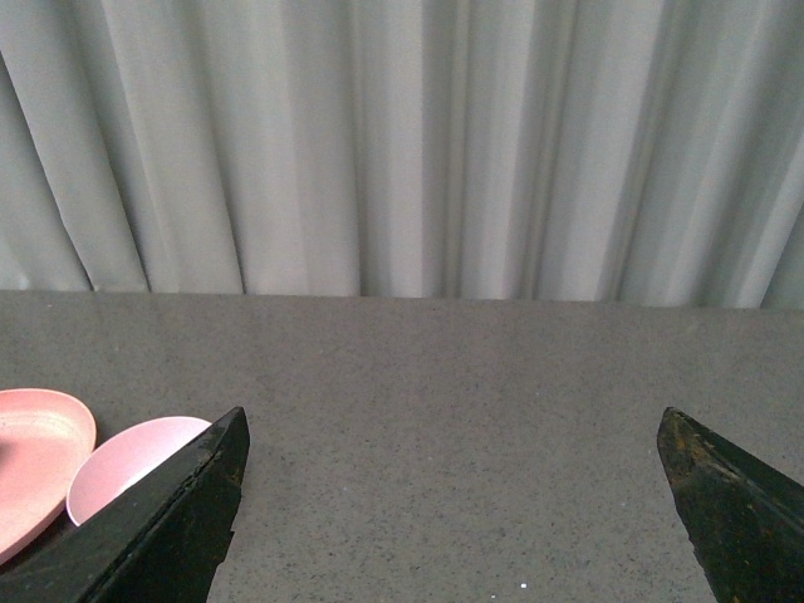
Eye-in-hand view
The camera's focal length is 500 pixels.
Input: How much do I need to move up or down, in my own frame, to center the gripper on the plate at x=143, y=446? [centimeters]
Output: 26.0 centimeters down
Input: Determine if the end effector, advanced 20 centimeters along its pointing direction, would still be short of the plate at x=143, y=446.
Output: Yes
Input: Is the plate at x=143, y=446 left or right of the robot hand?
Output: Left
